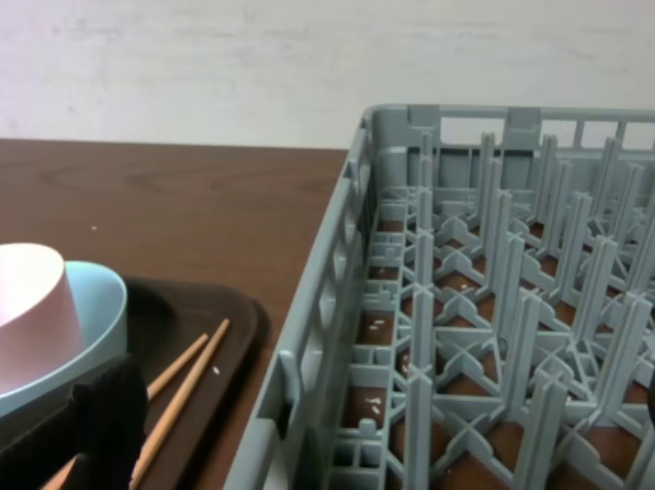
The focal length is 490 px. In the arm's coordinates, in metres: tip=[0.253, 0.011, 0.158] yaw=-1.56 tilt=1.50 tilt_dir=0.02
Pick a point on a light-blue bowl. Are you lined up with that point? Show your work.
Light-blue bowl: at (97, 286)
Going straight down, the gripper lands: below the image
Offset right in the image ~ -0.202 m
Offset up in the image ~ 0.188 m
Image right, in the arm's axes = (cos(yaw), sin(yaw)) = (cos(-1.56), sin(-1.56)) = (0.011, -1.000)
Image up, in the arm's axes = (-sin(yaw), cos(yaw)) = (1.000, 0.011)
Move = offset right * image right + offset up * image up = -0.202 * (0.011, -1.000) + 0.188 * (1.000, 0.011) = (0.186, 0.204) m
Target = tip + move = (0.253, 0.011) + (0.186, 0.204) = (0.439, 0.215) m
Length of the move = sqrt(0.186**2 + 0.204**2) = 0.276 m
Lined up (within 0.02 m)? 0.276 >= 0.02, so no
